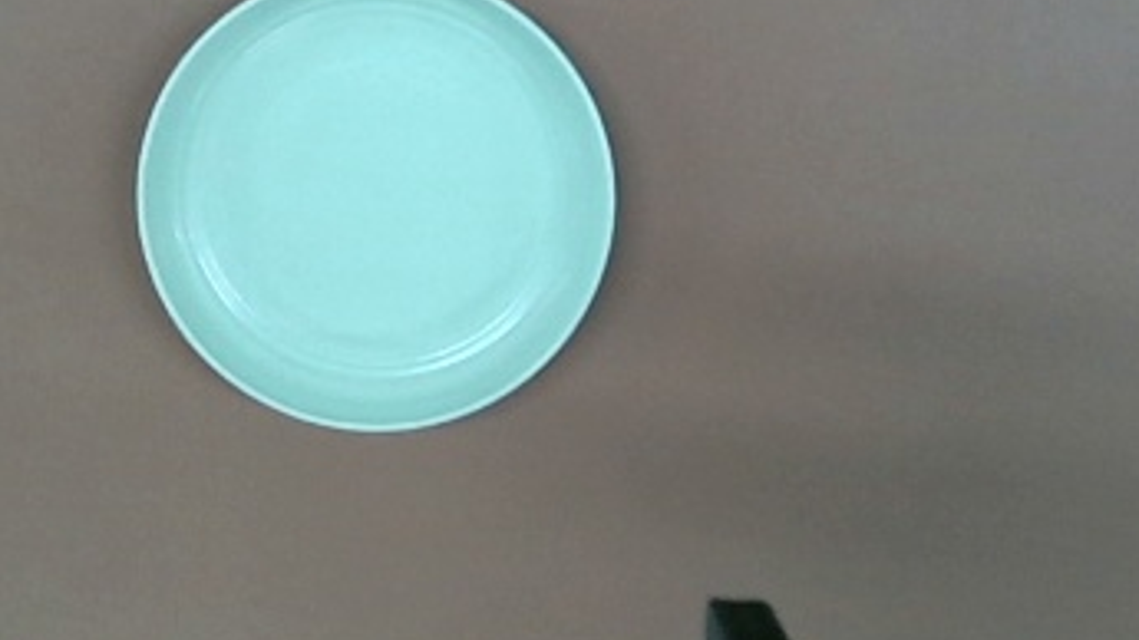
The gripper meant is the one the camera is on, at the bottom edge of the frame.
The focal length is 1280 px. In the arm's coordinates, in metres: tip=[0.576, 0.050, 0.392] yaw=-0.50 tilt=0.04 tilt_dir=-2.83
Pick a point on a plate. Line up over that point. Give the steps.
Plate: at (374, 166)
Spot straight below the gripper: (417, 169)
Offset right in the picture: about -0.019 m
Offset up in the picture: about 0.001 m
Picture right, in the arm's axes = (cos(yaw), sin(yaw)) = (cos(-0.50), sin(-0.50)) = (0.878, -0.479)
Picture up, in the arm's axes = (-sin(yaw), cos(yaw)) = (0.479, 0.878)
Move = offset right * picture right + offset up * picture up = -0.019 * (0.878, -0.479) + 0.001 * (0.479, 0.878) = (-0.016, 0.010) m
New position = tip + move = (0.576, 0.050) + (-0.016, 0.010) = (0.560, 0.060) m
Distance to move = sqrt((-0.016)^2 + 0.010^2) = 0.019 m
Lined up before moving (within 0.02 m)? 0.019 < 0.02, so yes
